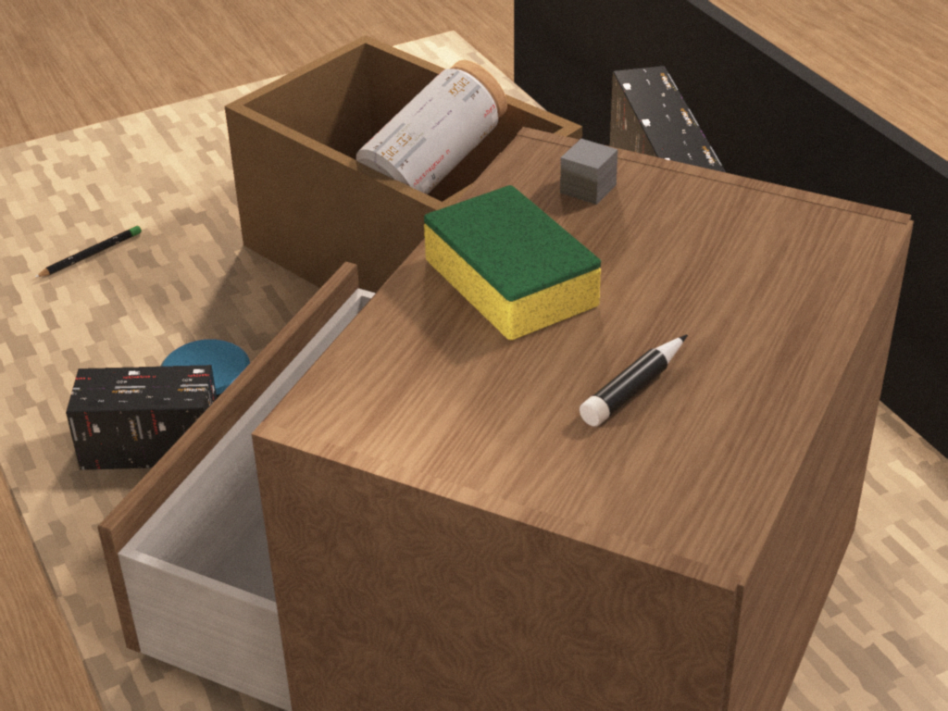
1. From this vantage point, how far off is the marker at (629, 382) (m)? Roughly is fine. Use a full sentence.
The z-distance from the camera to the marker at (629, 382) is 0.9 m.
2. Estimate the distance from the camera to the spot at (675, 145). Give it in m. Roughly is fine. Use a full sentence.
Looking through the camera, the spot at (675, 145) is about 1.4 m away.
3. Determine whether the sponge at (512, 261) is located at a distance greater than 0.7 m from the camera. Write 1 for yes and 0 for no.
1
